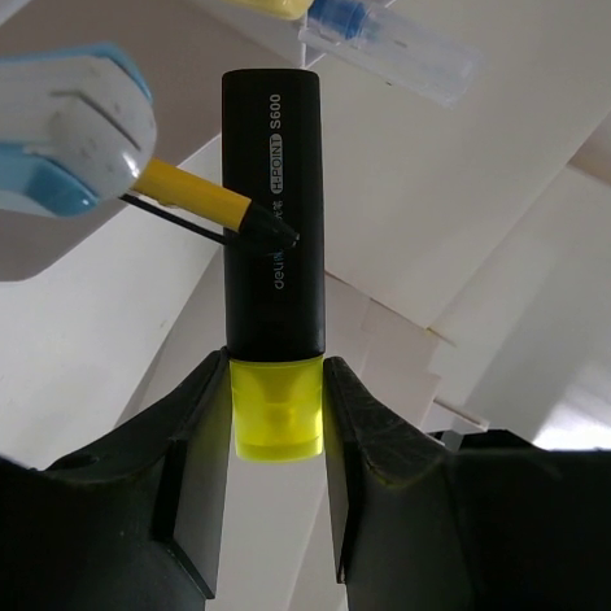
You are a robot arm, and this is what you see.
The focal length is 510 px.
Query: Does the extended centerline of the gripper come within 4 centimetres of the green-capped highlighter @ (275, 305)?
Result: yes
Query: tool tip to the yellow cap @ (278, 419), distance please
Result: Roughly 0.021 metres.
